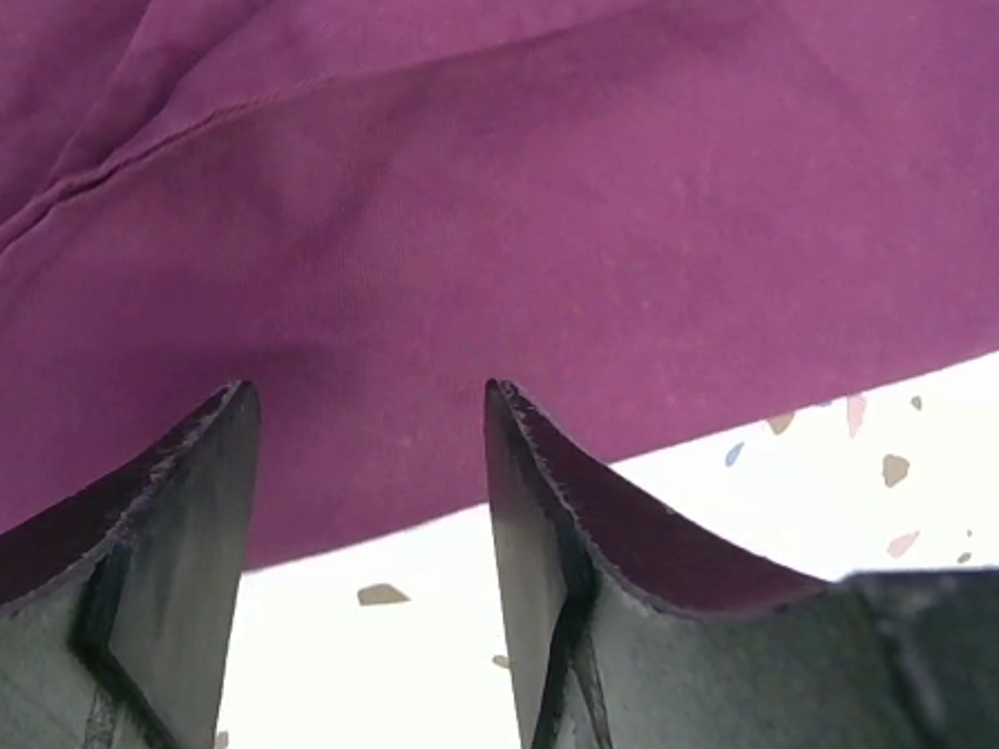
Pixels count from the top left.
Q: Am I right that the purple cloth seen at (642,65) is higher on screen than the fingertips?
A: Yep
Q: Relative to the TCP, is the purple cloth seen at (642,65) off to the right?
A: Yep
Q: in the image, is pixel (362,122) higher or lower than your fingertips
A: Higher
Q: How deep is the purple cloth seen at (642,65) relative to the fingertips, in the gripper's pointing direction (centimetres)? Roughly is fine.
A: 8 centimetres
